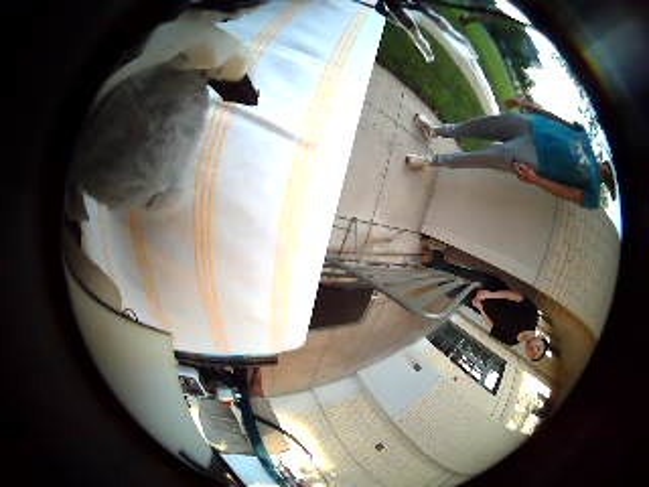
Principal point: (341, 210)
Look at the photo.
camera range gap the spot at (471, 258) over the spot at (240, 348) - 93 centimeters
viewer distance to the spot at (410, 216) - 132 centimeters
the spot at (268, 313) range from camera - 12 centimeters
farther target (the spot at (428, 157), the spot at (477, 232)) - the spot at (428, 157)
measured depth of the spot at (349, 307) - 60 centimeters
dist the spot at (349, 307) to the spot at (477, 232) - 117 centimeters
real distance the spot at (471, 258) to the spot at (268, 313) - 157 centimeters
